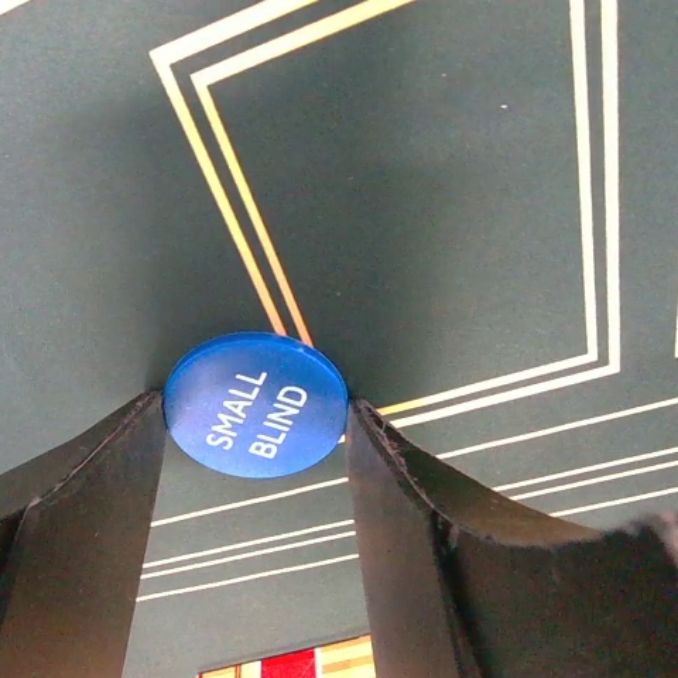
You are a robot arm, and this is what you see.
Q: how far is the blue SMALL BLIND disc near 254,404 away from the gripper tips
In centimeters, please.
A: 0.6 centimeters.
